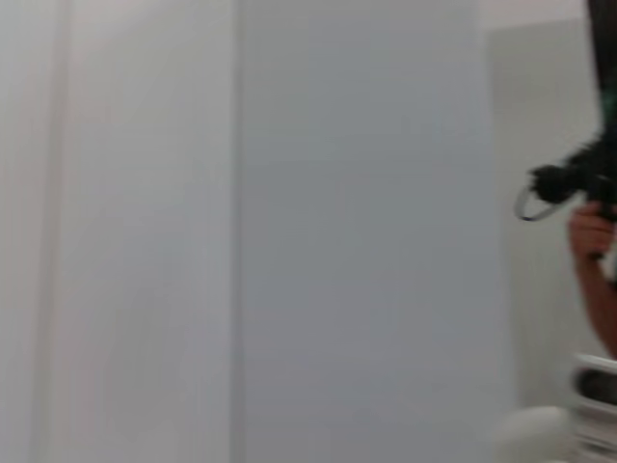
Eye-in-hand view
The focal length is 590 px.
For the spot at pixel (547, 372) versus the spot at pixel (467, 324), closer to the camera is the spot at pixel (467, 324).
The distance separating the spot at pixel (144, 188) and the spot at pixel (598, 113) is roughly 56 inches.
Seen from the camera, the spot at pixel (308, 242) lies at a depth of 32 inches.
